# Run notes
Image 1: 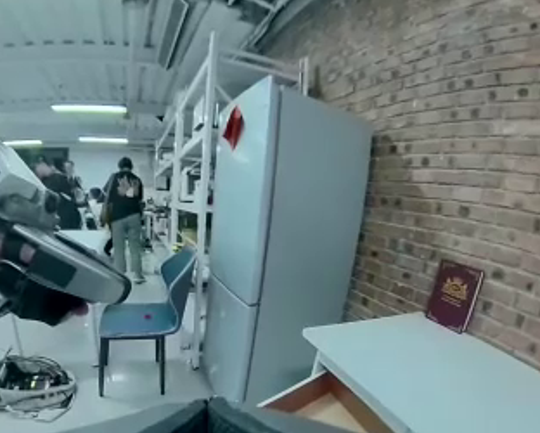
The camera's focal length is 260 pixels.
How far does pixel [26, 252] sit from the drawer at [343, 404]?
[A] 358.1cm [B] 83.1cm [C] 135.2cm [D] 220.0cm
B
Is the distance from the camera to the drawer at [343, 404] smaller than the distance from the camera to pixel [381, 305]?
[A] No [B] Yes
B
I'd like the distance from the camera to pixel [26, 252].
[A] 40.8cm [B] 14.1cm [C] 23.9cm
B
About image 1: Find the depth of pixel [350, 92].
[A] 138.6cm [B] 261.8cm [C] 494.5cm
A
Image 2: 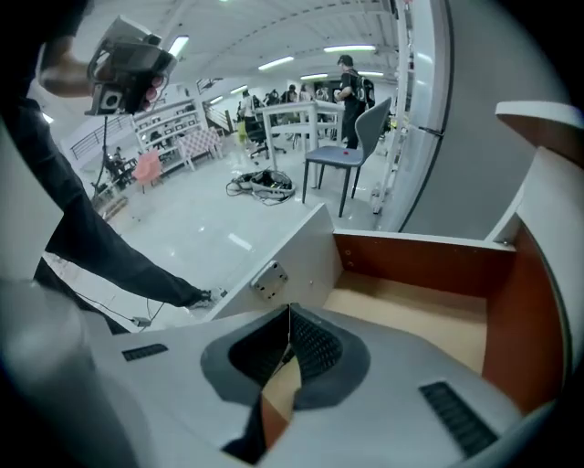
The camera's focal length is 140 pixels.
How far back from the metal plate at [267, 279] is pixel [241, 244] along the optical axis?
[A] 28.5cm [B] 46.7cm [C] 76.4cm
C
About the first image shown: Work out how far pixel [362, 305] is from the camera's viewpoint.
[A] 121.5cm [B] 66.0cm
A
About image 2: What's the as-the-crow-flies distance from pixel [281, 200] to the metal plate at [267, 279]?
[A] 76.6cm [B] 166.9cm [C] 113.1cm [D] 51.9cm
C
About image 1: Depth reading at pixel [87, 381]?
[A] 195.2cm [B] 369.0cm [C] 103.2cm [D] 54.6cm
C
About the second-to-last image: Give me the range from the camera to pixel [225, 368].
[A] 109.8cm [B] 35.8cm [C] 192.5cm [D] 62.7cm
A
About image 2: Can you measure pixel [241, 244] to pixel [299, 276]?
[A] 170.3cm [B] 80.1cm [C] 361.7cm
B
